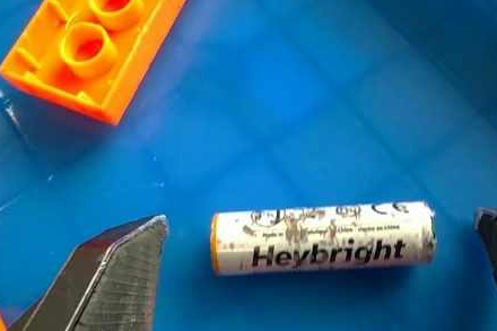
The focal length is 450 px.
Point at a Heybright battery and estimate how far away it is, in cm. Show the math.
Pixel: (323, 238)
Opposite edges: (210, 245), (435, 231)
Size in the image = √((435 − 210)² + (245 − 231)²) = 225 px
Actual size ≈ 4.6 cm
Distance = focal length × actual size / size in the image = 450 × 4.6 / 225 = 9.2 cm
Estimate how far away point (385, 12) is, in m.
0.121
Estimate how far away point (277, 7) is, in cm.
12.3
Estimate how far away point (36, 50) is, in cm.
10.8
